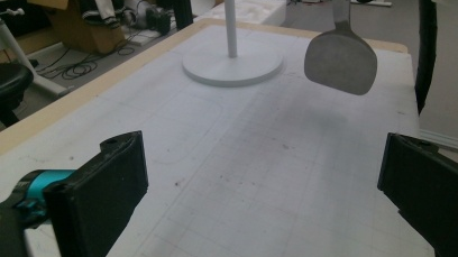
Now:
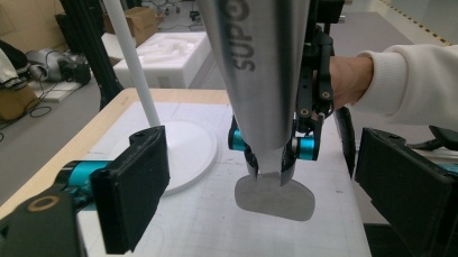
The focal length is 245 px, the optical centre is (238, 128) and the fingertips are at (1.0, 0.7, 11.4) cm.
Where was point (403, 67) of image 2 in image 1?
out of view
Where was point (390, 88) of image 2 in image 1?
out of view
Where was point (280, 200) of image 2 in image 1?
[344, 69]
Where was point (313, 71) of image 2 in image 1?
out of view
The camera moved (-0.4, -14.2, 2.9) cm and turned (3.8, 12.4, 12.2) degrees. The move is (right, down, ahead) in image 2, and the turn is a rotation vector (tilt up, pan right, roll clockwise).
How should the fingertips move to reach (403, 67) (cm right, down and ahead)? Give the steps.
Match in image 1: out of view, so can't triangulate
Depth ~ 26.0 cm
Right of the camera ~ 17.8 cm
Down from the camera ~ -6.5 cm
Offset = (right, down, depth) - fingertips = (17.8, -6.5, 26.0) - (1.0, 0.7, 11.4) = (16.8, -7.2, 14.6) cm
Is that point where the fingertips would close? no
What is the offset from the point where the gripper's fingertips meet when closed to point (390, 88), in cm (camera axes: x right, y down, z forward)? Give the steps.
Match in image 1: out of view, so can't triangulate
Depth ~ 26.2 cm
Right of the camera = (x - centre x) * depth / focal length = (390 - 238) * 26.2 / 245 = 16.3 cm
Down from the camera = (y - centre y) * depth / focal length = (88 - 128) * 26.2 / 245 = -4.3 cm
Offset = (right, down, depth) - fingertips = (16.3, -4.3, 26.2) - (1.0, 0.7, 11.4) = (15.3, -5.0, 14.8) cm
Is that point where the fingertips would close? no
